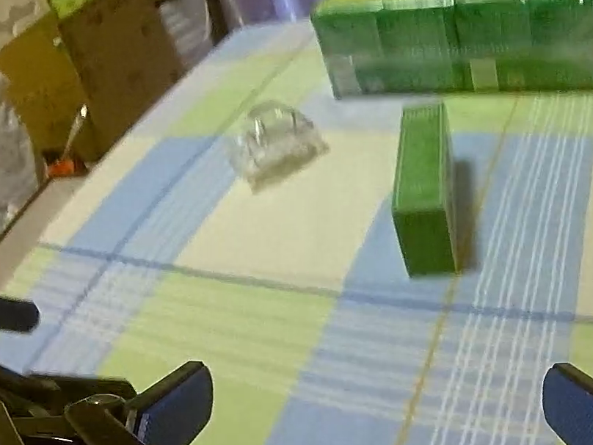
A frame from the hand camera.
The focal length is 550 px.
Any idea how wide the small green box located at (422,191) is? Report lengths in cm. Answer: 3.5 centimetres.
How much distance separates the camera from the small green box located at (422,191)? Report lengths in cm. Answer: 31.4 centimetres.
